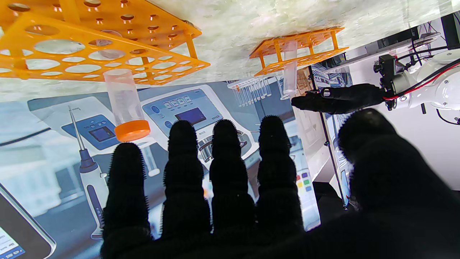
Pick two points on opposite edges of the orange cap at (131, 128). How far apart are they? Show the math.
Physical size ≈ 2.0 cm
Edges: (129, 121), (135, 139)
Apparent size = √((135 - 129)² + (139 - 121)²) = 19 px
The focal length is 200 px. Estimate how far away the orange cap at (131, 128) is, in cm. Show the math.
Depth = focal length × physical size / apparent size = 200 × 2.0 / 19 = 21.1 cm
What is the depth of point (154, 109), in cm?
70.3
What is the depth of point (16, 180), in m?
0.432
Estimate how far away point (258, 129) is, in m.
1.182
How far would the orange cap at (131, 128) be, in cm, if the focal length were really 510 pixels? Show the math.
Depth = focal length × physical size / apparent size = 510 × 2.0 / 19 = 53.7 cm
